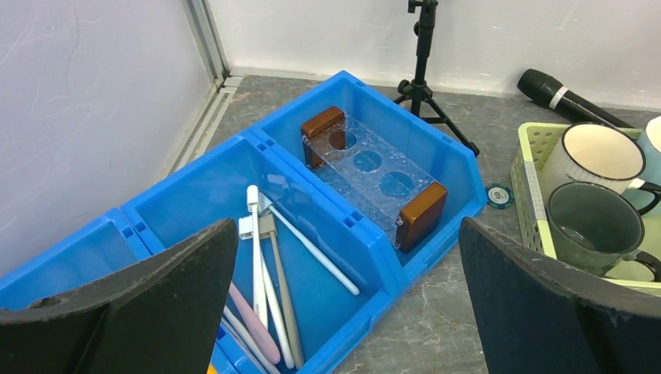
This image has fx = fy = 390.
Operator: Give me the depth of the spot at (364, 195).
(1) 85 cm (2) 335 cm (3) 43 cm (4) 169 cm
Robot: (3) 43 cm
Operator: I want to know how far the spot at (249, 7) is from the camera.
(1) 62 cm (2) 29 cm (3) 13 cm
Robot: (1) 62 cm
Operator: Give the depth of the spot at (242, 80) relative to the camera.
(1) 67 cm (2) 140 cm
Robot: (1) 67 cm
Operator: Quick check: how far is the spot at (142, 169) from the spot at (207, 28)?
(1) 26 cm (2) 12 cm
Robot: (1) 26 cm
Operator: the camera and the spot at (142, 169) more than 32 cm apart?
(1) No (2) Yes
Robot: (2) Yes
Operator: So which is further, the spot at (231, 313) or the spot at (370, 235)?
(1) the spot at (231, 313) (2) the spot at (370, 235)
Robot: (1) the spot at (231, 313)
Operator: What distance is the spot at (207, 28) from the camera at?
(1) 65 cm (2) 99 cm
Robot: (1) 65 cm
